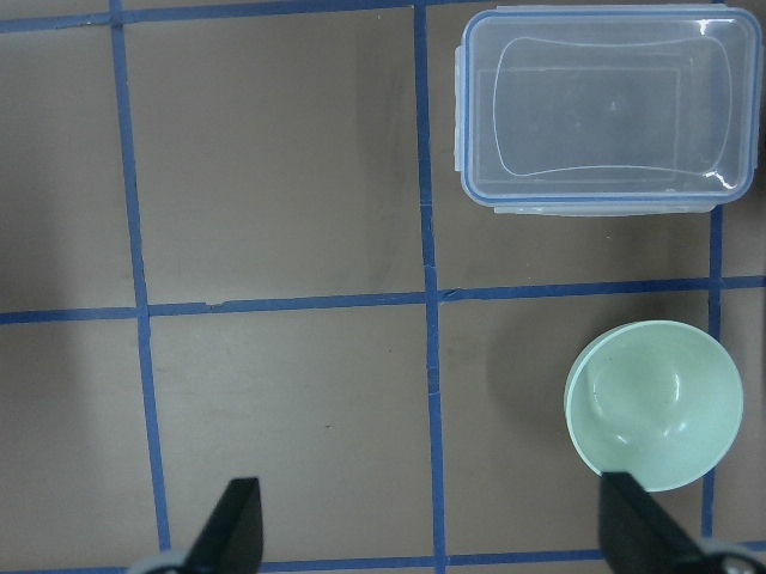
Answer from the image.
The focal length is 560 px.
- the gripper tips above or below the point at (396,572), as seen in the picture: Above
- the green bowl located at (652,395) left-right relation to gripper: Right
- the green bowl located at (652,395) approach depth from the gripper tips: 12.0in
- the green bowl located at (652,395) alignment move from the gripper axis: 8.4in right and 2.7in down
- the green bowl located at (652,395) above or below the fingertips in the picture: Above
